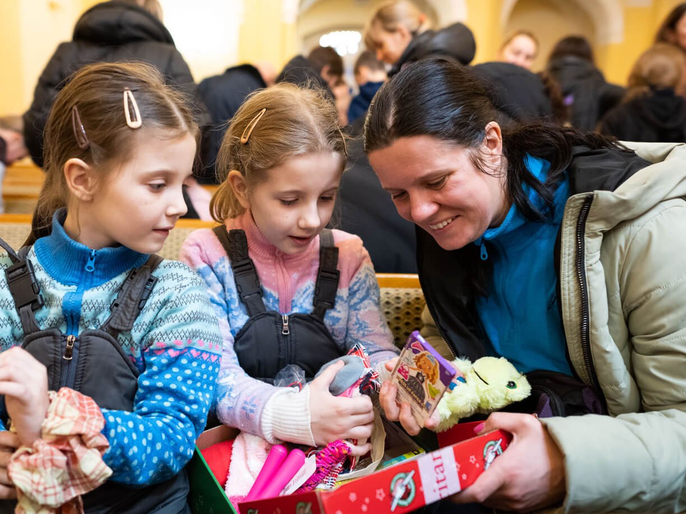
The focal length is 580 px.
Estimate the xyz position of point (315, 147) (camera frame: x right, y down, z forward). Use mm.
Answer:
(-69, -275, 1451)

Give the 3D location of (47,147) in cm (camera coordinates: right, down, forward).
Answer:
(-70, -26, 135)

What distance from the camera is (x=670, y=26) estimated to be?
4380 mm

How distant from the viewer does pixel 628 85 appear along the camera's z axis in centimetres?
384

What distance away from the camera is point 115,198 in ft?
3.91

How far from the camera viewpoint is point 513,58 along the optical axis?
183 inches

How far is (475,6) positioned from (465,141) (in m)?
9.94

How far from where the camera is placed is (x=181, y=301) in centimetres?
123

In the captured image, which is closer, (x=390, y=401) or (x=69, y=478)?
(x=69, y=478)

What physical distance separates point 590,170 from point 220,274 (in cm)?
93

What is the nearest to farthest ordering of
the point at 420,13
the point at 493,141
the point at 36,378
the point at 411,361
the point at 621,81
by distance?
the point at 36,378 → the point at 411,361 → the point at 493,141 → the point at 420,13 → the point at 621,81

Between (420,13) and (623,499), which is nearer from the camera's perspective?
(623,499)

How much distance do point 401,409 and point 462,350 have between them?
15.5 inches

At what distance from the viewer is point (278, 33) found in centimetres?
965

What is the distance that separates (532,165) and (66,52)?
2425 millimetres

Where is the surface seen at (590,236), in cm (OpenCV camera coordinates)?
(51, -4, 122)

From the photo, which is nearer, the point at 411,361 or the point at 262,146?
the point at 411,361

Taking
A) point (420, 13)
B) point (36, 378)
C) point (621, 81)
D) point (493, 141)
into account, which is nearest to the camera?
point (36, 378)

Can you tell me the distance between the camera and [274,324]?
4.91ft

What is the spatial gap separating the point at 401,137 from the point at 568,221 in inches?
15.6

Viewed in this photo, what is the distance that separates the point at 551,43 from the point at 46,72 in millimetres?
12040

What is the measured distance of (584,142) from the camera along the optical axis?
4.65 feet

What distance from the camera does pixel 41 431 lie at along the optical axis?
951 millimetres
